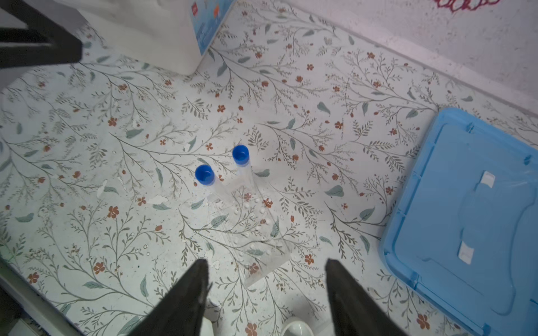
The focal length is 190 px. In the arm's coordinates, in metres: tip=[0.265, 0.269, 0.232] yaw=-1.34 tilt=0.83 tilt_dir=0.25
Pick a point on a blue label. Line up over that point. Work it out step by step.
Blue label: at (208, 25)
Going straight down, the gripper lands at: (267, 249)
Offset right in the picture ≈ -0.117 m
Offset up in the picture ≈ 0.393 m
Picture right, in the arm's axes = (cos(yaw), sin(yaw)) = (cos(-1.34), sin(-1.34)) = (0.229, -0.973)
Picture up, in the arm's axes = (-sin(yaw), cos(yaw)) = (0.973, 0.229)
Move = offset right * picture right + offset up * picture up = -0.117 * (0.229, -0.973) + 0.393 * (0.973, 0.229) = (0.356, 0.204) m
Target = tip + move = (0.265, 0.269) + (0.356, 0.204) = (0.621, 0.473) m
Length of the move = sqrt(0.356^2 + 0.204^2) = 0.410 m
Lined up to begin with (within 0.02 m)? 0.410 >= 0.02, so no
